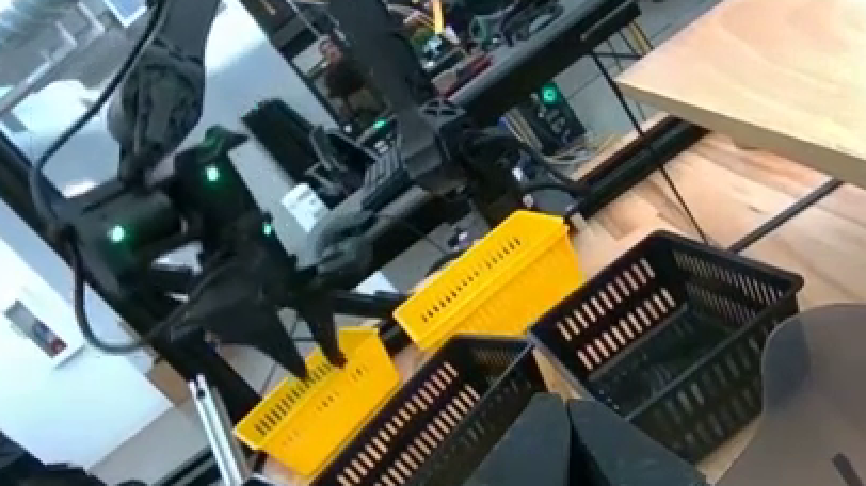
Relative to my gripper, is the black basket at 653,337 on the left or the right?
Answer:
right
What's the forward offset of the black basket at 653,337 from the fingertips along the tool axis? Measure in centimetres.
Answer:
32.9
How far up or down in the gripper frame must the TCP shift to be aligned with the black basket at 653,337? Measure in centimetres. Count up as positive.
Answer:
-13.0
